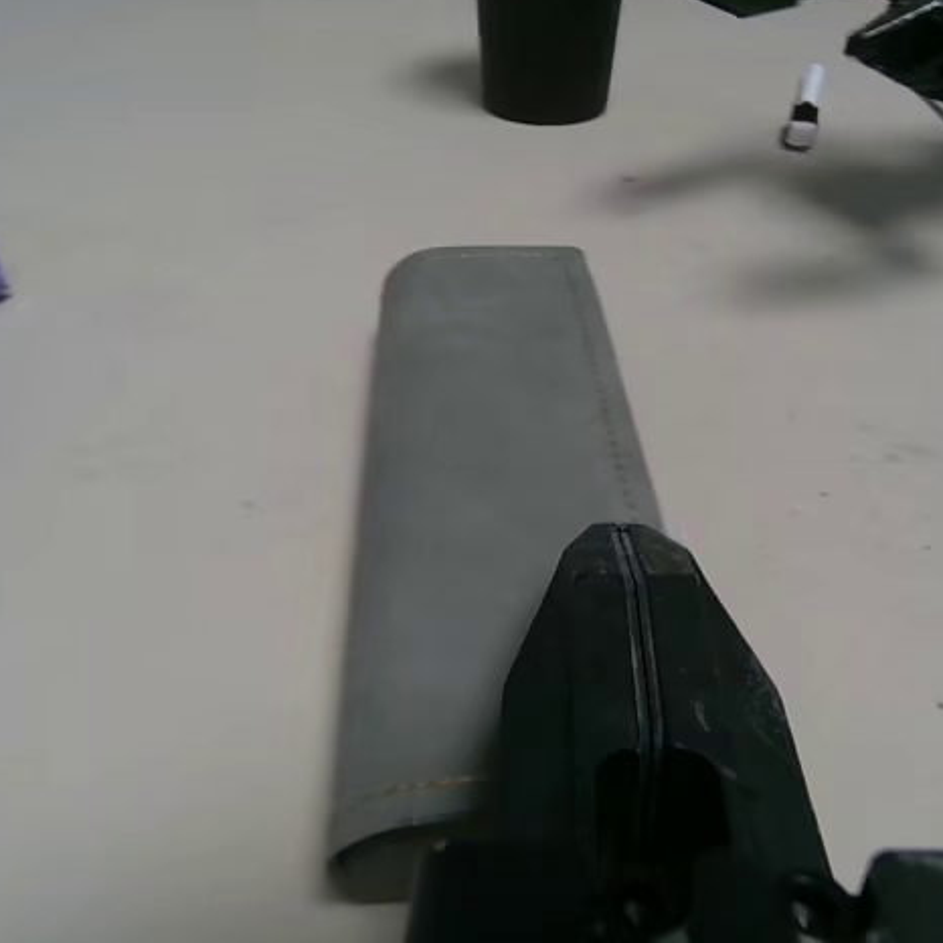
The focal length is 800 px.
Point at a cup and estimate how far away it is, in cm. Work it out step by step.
Position in the image: (547, 43)
Endpoints: (480, 48), (614, 48)
Span in pixels = 614 − 480 = 134 px
True span ≈ 5.8 cm
Distance from the camera = focal length × true span ÷ span in pixels = 800 × 5.8 ÷ 134 = 34.6 cm
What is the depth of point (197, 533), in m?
0.171
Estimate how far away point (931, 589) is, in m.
0.163
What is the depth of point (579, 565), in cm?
10.7
